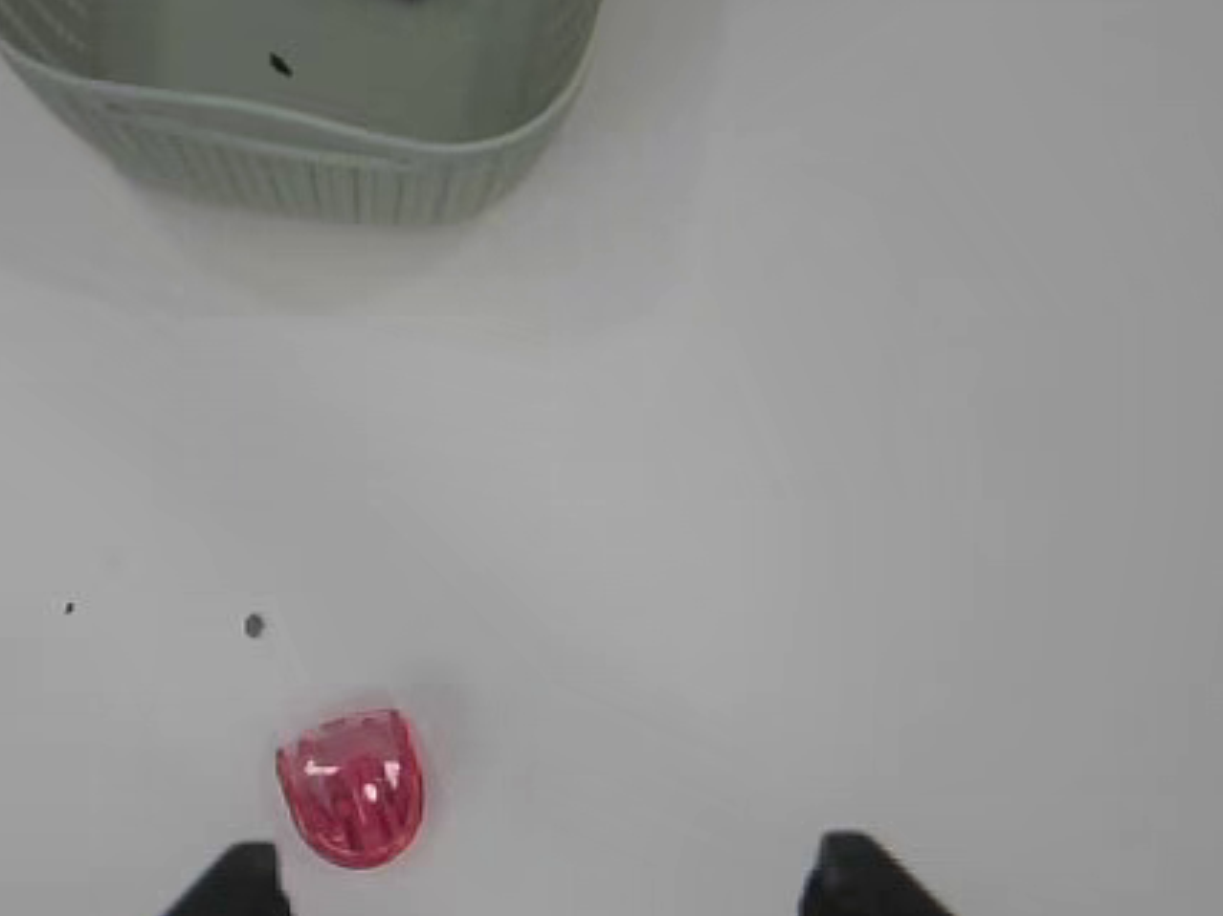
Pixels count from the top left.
Operator: Please work out how wide the red pencil sharpener is. (in m)
Robot: 0.037
Operator: Guess how far the red pencil sharpener is from the lens. (in m)
Robot: 0.379
